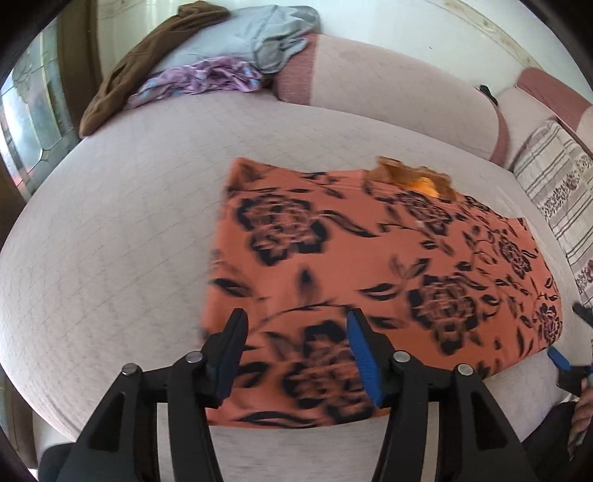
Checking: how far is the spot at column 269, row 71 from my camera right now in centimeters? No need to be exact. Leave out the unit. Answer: 44
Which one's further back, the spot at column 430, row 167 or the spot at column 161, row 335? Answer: spot at column 430, row 167
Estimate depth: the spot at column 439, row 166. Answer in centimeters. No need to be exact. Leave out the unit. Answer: 36
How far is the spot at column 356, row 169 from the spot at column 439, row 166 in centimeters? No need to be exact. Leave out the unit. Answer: 23
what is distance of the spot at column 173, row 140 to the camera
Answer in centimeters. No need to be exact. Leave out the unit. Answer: 31
